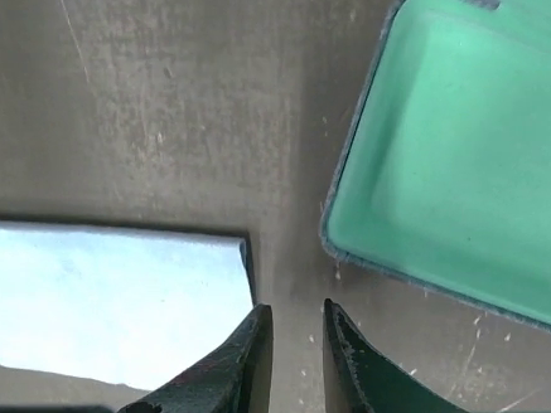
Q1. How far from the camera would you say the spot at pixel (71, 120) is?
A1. approx. 152 mm

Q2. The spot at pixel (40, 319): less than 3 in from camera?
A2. no

